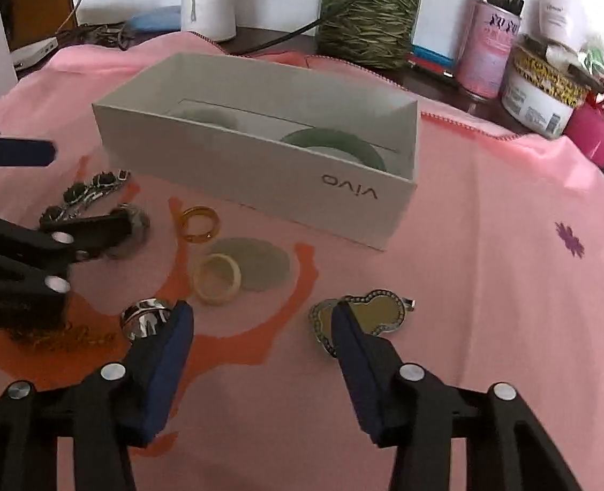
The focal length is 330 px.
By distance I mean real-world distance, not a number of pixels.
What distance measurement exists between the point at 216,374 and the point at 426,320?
3.78 inches

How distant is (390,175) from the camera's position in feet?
0.438

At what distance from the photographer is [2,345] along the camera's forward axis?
0.337ft

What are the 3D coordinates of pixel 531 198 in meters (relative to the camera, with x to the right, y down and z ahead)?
(0.183, -0.033, 0.212)

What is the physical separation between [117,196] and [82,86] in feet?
0.666

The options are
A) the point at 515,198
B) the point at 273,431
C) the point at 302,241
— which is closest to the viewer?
the point at 273,431

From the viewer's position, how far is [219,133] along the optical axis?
144mm

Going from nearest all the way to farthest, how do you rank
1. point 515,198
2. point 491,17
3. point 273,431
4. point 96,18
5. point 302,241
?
point 273,431, point 302,241, point 515,198, point 491,17, point 96,18

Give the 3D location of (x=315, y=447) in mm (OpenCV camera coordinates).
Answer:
(7, 75, 107)

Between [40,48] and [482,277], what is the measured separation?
0.635 meters

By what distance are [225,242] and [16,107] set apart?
0.990 feet

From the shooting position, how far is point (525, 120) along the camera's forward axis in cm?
30.5

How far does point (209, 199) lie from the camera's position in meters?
0.176

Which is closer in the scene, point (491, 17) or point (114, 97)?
point (114, 97)

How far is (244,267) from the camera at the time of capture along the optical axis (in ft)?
0.500

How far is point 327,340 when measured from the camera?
0.431ft

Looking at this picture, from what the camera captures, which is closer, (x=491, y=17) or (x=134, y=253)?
(x=134, y=253)

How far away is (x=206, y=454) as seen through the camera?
10.0cm

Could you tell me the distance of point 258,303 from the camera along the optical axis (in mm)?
142

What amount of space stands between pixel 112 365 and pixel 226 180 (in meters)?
0.118

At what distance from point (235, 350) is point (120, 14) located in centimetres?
64.8

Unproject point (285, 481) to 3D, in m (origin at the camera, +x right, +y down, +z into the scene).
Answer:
(-0.003, 0.086, 0.097)

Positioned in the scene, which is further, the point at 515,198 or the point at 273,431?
the point at 515,198
